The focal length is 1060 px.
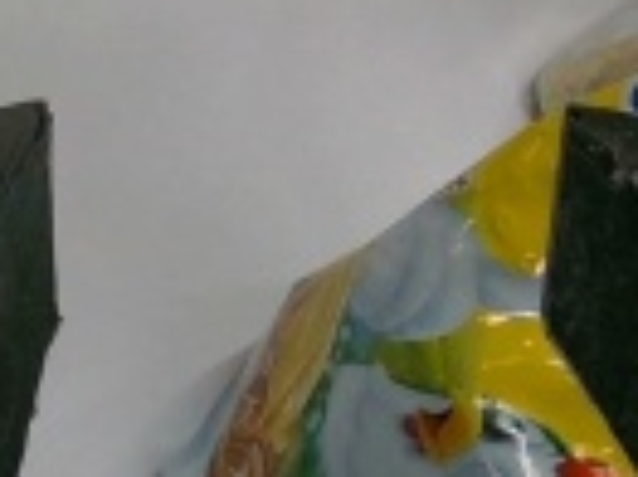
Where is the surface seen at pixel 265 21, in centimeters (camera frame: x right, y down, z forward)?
(-1.5, -5.9, 28.5)

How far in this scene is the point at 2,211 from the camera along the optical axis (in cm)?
8.4

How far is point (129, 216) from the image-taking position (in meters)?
0.238

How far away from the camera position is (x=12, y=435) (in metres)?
0.088

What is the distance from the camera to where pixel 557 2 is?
366 mm

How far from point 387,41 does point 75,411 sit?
15.1cm

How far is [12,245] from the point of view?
3.46 inches

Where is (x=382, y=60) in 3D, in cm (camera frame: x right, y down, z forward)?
(1.7, -5.1, 30.6)

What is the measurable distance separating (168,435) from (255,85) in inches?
3.83

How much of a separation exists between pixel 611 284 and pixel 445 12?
247mm

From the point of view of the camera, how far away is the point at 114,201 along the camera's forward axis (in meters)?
0.237

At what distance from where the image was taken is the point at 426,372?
6.52 inches

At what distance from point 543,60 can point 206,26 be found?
0.127 meters

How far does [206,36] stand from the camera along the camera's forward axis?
271mm

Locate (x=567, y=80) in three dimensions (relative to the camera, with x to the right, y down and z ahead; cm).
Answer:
(7.4, -4.8, 32.7)

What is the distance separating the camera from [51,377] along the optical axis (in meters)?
0.214
